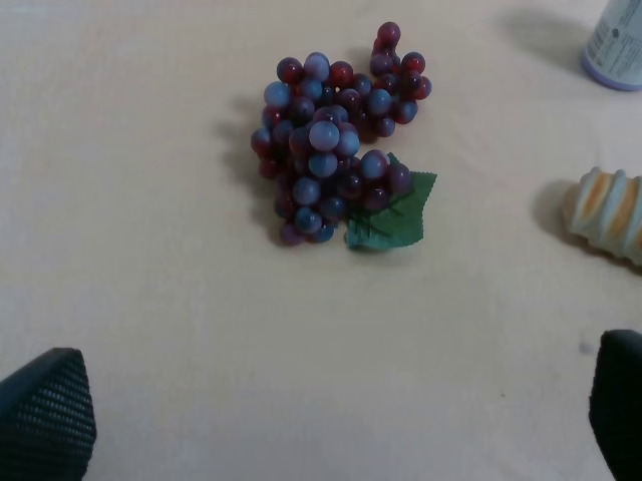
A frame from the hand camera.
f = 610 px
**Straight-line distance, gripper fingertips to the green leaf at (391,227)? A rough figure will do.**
about 30 cm

